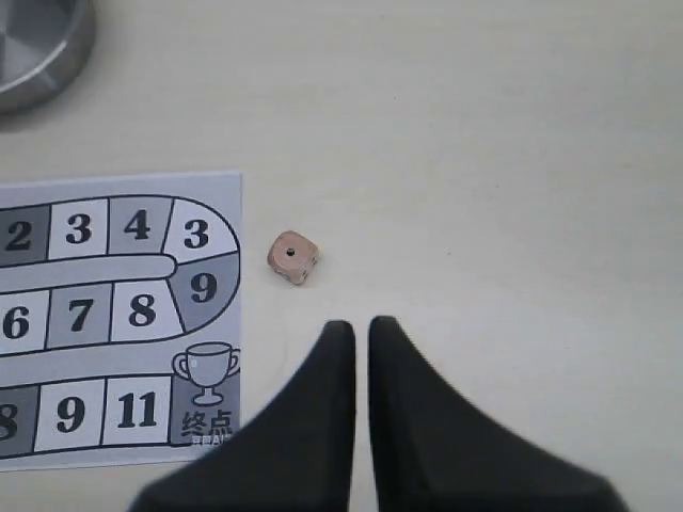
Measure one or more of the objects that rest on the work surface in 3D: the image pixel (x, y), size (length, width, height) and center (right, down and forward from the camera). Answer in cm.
1. small brown cube: [291, 255], [3.1, 3.0, 3.0], [-3.4, 0.3, 38.5] cm

